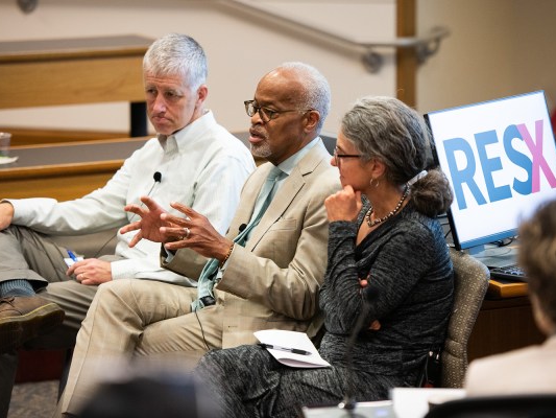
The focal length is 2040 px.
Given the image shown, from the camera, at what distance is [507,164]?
562 centimetres

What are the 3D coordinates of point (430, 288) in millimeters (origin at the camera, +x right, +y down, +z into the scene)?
(344, 180, 4606)

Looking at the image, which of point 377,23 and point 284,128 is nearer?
point 284,128

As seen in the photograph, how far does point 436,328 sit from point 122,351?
125 cm

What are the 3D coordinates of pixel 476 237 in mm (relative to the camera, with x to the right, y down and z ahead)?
(530, 77, 5443)

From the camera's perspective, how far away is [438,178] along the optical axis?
4.74 metres

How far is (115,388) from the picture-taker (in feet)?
6.95

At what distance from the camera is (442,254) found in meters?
4.63

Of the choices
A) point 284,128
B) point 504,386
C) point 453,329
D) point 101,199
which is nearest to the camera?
point 504,386

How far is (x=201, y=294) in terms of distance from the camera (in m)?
5.79

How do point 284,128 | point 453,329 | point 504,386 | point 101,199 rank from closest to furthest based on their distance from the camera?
point 504,386, point 453,329, point 284,128, point 101,199

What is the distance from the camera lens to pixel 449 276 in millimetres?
4649

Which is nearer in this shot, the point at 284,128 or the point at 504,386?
the point at 504,386

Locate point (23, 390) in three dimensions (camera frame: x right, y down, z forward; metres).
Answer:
(-0.92, 0.66, 7.37)

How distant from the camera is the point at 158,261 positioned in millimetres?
6218

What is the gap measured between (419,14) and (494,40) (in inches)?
20.1

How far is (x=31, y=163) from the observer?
7744mm

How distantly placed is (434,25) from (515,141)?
7.46 m

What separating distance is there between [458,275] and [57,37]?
8.19m

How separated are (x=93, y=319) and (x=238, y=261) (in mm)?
627

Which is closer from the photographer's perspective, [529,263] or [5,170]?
[529,263]

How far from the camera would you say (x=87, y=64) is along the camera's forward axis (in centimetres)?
1043

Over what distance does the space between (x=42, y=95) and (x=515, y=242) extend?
189 inches
